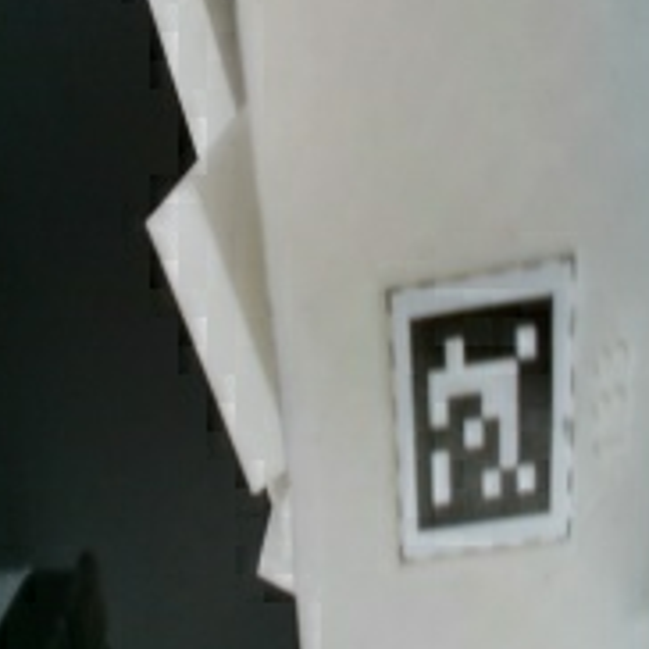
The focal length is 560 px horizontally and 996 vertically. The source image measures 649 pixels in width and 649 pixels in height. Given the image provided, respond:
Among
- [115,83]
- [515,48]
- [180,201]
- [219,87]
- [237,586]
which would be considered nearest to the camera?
[515,48]

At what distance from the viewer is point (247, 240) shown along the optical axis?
0.132 meters

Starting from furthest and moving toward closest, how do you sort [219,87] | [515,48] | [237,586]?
1. [237,586]
2. [219,87]
3. [515,48]

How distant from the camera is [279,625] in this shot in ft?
1.077

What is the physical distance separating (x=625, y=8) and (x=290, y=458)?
5.9 cm

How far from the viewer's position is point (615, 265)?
7.6 centimetres

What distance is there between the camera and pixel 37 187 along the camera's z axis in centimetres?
28.1

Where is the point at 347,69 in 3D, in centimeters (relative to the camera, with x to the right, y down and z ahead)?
(0.3, -1.9, 7.3)

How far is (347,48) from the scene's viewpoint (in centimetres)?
7.2

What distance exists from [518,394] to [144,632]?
313mm

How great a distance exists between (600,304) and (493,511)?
2.4 cm

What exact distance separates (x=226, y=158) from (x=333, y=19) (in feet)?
0.221

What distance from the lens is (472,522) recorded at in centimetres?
8.7

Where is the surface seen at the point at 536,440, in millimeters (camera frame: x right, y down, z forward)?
(32, 10, 83)

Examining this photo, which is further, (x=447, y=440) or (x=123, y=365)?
(x=123, y=365)

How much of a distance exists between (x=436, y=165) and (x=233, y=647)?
297 mm

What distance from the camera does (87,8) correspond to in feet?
0.834

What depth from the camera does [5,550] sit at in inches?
13.64

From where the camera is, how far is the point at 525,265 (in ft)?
0.252

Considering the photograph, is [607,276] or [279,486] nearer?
[607,276]

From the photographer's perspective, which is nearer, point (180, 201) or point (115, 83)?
point (180, 201)

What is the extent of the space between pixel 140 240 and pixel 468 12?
0.235 m

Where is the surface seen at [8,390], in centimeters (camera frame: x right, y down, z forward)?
(-17.0, 2.0, 31.5)
